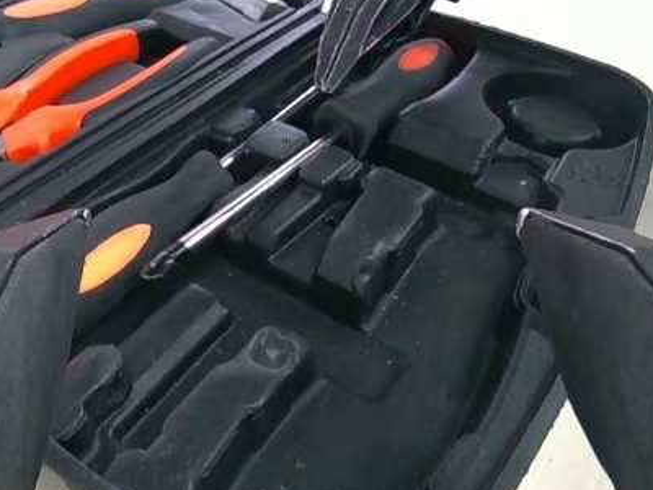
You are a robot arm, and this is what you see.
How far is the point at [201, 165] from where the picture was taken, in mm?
195 millimeters
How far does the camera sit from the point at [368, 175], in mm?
207 millimeters
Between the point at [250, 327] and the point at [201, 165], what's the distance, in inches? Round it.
2 inches
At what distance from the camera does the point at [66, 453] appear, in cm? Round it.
13 centimeters
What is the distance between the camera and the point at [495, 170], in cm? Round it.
23 centimeters
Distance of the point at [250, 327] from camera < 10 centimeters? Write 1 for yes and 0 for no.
0
